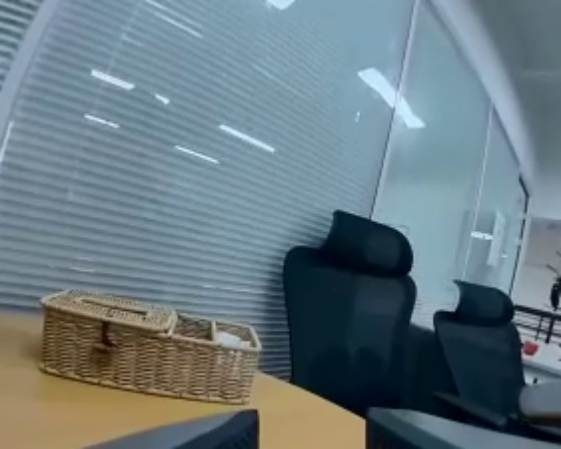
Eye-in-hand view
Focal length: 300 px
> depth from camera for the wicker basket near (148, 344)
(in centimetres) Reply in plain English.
Estimated at 38.1 cm.
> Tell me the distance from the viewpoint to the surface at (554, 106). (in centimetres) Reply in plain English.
I'd estimate 263.7 cm.
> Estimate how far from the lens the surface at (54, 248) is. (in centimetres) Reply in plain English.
It's roughly 57.2 cm from the lens.
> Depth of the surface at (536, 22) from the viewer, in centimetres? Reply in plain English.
That's 194.3 cm.
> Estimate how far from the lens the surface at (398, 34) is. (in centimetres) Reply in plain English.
It's roughly 116.4 cm from the lens.
